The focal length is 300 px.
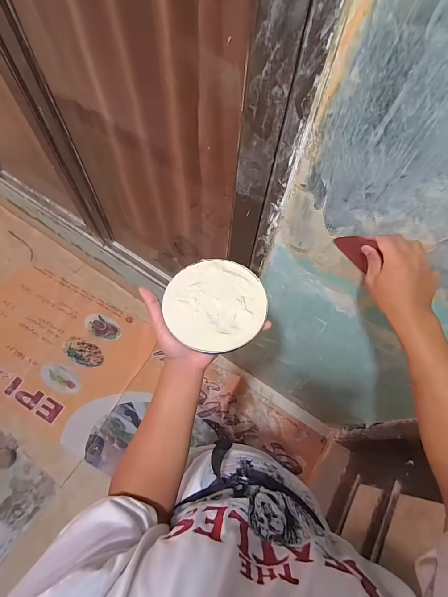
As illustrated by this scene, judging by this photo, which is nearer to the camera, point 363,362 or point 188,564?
point 188,564

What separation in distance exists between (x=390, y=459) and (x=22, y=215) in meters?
2.213

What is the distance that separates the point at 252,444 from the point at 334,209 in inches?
46.43

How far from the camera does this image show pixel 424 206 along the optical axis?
1.330 ft

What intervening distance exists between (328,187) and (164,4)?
1.764ft

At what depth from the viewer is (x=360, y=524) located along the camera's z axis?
98.5 cm

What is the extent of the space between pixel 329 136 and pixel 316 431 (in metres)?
1.324

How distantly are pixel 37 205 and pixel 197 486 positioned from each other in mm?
1536

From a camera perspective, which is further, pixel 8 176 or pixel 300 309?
pixel 8 176

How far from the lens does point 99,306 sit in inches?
63.46

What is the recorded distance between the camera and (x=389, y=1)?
0.281 metres

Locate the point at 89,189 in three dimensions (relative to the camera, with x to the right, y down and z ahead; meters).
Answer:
(-0.468, -0.381, 1.030)

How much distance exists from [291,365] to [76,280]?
1316mm

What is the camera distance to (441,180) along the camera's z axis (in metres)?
0.367

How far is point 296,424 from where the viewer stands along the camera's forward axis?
1.407 m

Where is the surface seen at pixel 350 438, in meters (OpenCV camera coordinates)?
(0.525, 0.578, 1.220)

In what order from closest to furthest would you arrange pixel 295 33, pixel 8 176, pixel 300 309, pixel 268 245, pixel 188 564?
pixel 188 564
pixel 295 33
pixel 268 245
pixel 300 309
pixel 8 176

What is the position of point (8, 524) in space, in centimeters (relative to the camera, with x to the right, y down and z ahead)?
(-84.4, 88.4, 115.4)

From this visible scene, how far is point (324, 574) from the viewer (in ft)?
0.898

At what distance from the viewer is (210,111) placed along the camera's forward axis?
817 mm

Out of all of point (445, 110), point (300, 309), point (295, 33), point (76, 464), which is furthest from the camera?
point (76, 464)

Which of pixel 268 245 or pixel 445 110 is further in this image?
pixel 268 245

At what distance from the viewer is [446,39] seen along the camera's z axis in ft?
0.915
